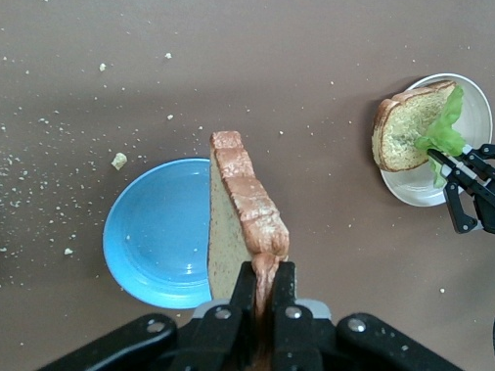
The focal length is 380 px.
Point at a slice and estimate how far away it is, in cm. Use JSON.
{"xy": [403, 116], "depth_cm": 48.4}
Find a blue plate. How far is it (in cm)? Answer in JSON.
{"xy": [156, 234], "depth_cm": 45.7}
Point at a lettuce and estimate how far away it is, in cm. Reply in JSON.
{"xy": [440, 136], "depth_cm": 46.9}
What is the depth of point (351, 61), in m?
0.492
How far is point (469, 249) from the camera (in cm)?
65.1
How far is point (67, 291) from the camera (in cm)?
44.2
